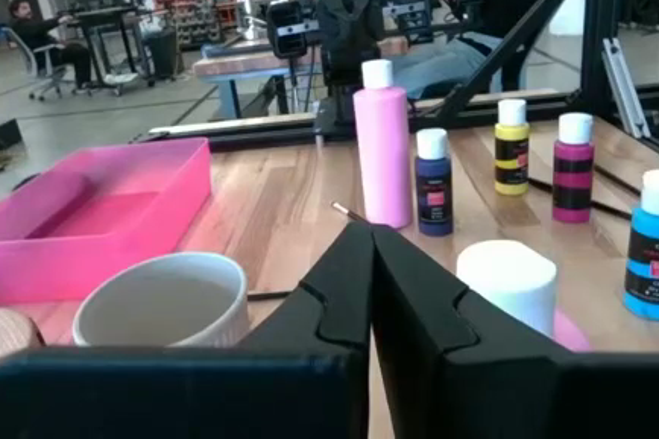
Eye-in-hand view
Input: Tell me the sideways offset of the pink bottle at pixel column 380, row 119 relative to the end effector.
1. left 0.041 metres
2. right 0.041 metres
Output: 2.
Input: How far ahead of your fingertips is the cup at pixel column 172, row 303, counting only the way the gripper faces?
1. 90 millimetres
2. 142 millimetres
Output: 2.
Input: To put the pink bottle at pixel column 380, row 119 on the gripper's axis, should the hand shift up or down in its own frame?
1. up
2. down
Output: 2.
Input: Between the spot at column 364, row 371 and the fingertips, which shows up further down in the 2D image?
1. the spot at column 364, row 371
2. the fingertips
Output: 1.
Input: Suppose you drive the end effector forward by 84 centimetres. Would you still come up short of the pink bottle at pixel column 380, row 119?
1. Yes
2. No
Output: 2.
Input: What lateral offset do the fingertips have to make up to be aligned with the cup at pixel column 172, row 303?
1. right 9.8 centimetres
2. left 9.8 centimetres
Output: 2.
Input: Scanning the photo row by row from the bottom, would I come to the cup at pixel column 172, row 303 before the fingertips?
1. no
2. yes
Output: 2.
